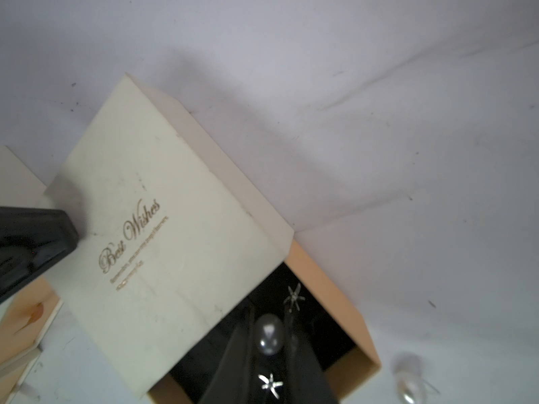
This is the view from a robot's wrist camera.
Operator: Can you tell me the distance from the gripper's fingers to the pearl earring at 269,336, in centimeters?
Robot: About 0.8 centimeters.
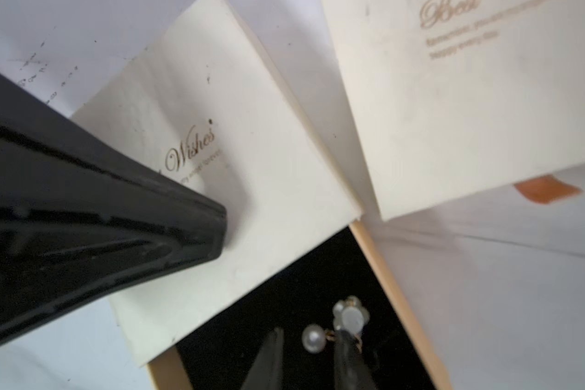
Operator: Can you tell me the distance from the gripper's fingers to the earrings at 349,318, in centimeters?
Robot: About 1.6 centimeters.
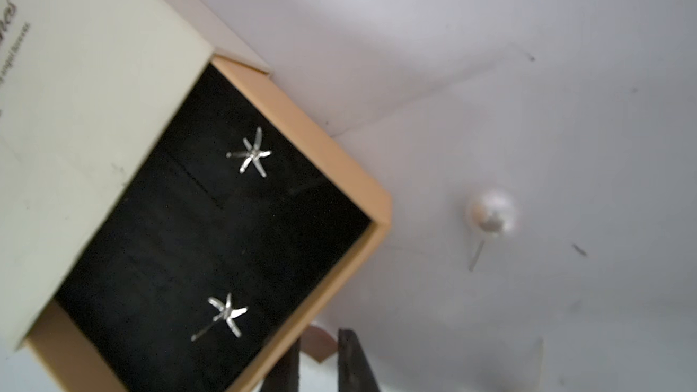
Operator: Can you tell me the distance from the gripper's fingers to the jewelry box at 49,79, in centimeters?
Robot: About 9.3 centimeters.
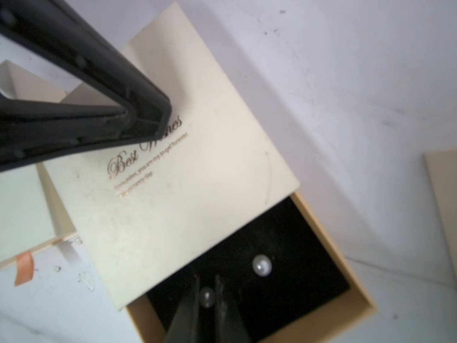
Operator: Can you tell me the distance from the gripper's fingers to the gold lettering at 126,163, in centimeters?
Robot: About 6.7 centimeters.
